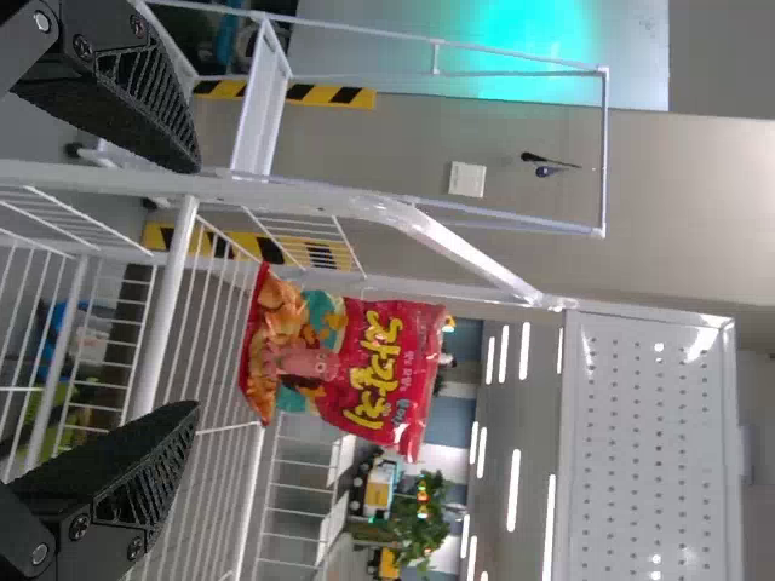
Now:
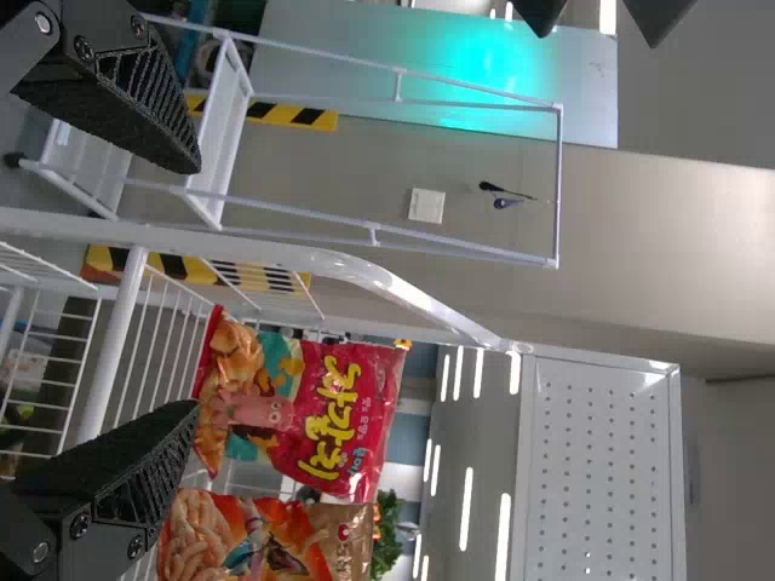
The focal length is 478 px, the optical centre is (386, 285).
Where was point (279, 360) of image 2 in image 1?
[323, 315]
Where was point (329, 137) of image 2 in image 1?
[368, 115]
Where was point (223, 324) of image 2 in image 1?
[270, 281]
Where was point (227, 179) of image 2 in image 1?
[269, 160]
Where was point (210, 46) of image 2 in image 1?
[248, 32]
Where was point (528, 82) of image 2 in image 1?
[572, 45]
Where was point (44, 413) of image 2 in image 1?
[111, 370]
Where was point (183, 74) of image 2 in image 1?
[223, 60]
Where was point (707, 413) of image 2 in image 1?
[771, 390]
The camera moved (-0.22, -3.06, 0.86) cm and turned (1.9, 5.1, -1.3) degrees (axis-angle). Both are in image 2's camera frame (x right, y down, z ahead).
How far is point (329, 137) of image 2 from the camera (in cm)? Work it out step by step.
Match in image 1: (368, 115)
Lens distortion: small
With the camera's turn undone = (368, 115) rotated by (-1.9, -5.1, 1.3) degrees = (329, 131)
Disparity in y = 131 − 137 = -6 px, too small to triangulate
Estimated depth ≈ 175.9 cm
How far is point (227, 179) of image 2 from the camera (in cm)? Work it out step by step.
Match in image 1: (269, 160)
Lens distortion: small
With the camera's turn undone = (269, 160) rotated by (-1.9, -5.1, 1.3) degrees = (227, 171)
Disparity in y = 171 − 179 = -8 px, too small to triangulate
Estimated depth ≈ 156.9 cm
